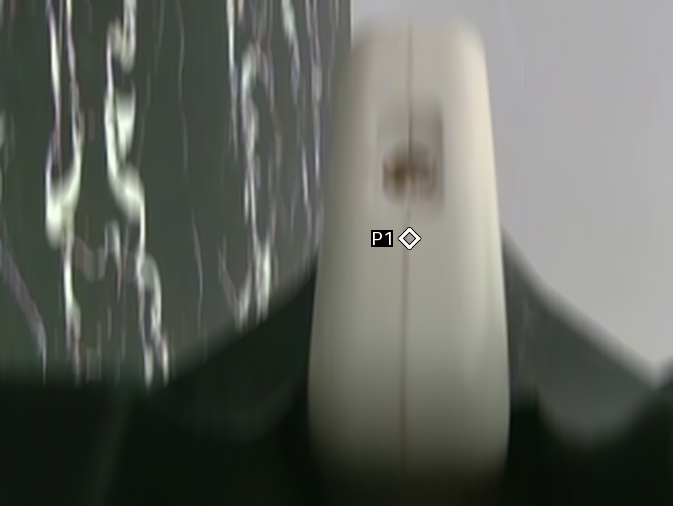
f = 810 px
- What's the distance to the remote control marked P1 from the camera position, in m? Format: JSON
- {"result_m": 0.071}
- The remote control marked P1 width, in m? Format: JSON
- {"result_m": 0.016}
